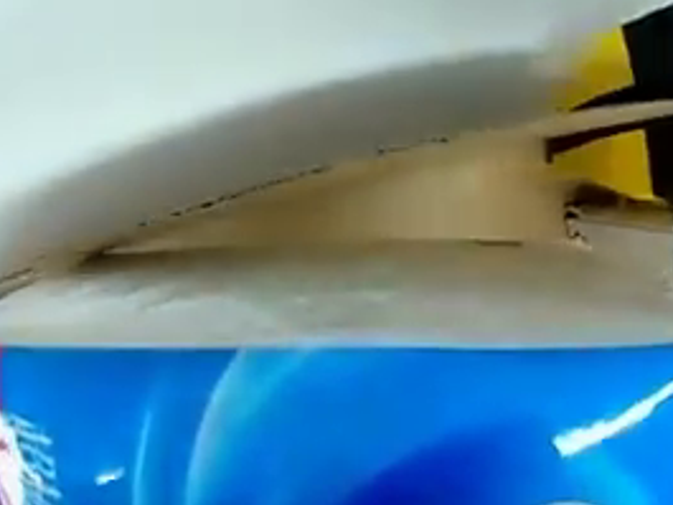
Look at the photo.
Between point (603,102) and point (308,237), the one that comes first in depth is point (603,102).
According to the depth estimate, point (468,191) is 0.177 m from the camera.
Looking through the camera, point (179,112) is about 0.171 m away.
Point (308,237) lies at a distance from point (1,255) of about 0.111 m.
